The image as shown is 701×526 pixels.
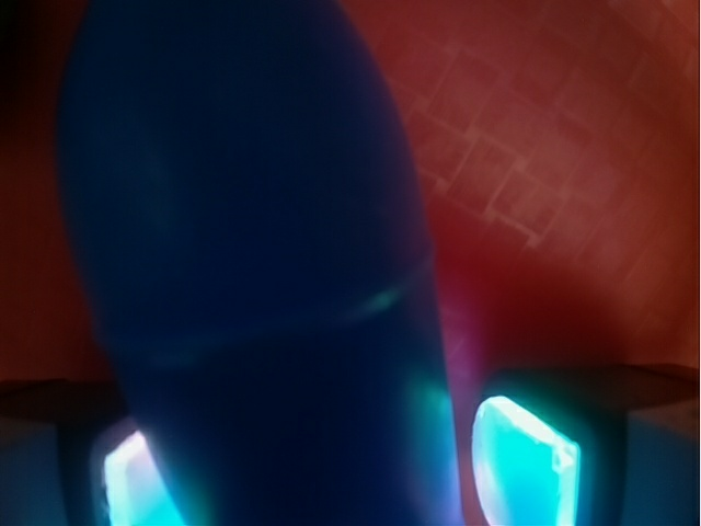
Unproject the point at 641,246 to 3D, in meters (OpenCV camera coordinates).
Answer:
(0.058, -0.004, 0.063)

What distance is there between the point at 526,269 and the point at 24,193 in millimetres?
91

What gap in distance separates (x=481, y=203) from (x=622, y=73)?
0.106 ft

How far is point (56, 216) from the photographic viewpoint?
61 millimetres

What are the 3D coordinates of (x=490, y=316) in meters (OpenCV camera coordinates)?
(0.030, 0.009, 0.067)

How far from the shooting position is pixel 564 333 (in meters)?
0.07

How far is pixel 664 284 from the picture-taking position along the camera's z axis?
65mm

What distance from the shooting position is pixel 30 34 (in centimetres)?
5.2

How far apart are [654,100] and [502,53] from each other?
0.03 meters

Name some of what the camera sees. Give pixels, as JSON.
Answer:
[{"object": "bottle", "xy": [252, 285]}]

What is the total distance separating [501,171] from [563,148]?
0.01 metres

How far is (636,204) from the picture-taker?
0.06 m

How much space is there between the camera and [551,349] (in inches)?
2.73

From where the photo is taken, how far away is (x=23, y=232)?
62 millimetres

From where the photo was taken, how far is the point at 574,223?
0.205 ft
